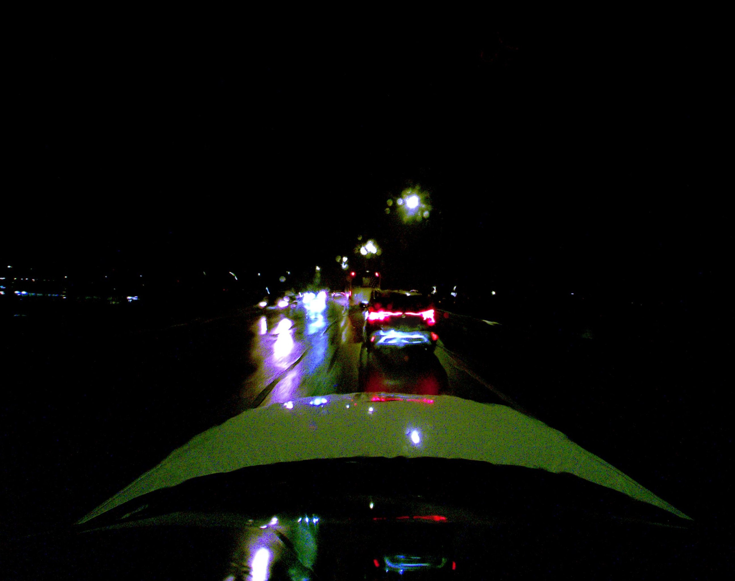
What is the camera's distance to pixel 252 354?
6.56m

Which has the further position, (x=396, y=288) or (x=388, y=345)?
(x=396, y=288)

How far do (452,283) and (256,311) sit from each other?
16.2m

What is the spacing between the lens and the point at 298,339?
8638mm

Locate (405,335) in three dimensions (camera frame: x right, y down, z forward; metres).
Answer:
(0.68, 0.97, 5.78)

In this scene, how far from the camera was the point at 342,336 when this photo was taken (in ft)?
30.1

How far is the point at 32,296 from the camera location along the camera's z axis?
967 cm

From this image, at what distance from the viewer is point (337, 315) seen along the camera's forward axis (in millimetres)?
16834

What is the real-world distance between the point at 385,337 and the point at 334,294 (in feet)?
163

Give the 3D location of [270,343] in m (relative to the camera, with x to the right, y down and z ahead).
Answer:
(-2.96, 1.57, 7.92)

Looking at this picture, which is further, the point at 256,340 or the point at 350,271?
the point at 350,271

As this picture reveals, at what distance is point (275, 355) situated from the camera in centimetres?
655

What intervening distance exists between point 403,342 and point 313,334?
4.97 metres

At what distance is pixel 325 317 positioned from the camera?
50.4 ft

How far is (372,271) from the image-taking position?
21119mm

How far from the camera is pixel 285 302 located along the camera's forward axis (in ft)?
60.9

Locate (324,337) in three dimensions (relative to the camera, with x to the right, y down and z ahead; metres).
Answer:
(-1.58, 1.57, 8.97)

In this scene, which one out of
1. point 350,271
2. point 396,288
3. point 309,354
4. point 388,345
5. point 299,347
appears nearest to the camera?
point 388,345

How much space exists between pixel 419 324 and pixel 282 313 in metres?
14.2

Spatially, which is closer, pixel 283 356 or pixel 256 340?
pixel 283 356

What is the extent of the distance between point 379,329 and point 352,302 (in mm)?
15267

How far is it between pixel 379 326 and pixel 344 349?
1.95 metres

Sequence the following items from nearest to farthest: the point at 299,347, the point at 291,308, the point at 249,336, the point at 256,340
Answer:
the point at 299,347
the point at 256,340
the point at 249,336
the point at 291,308
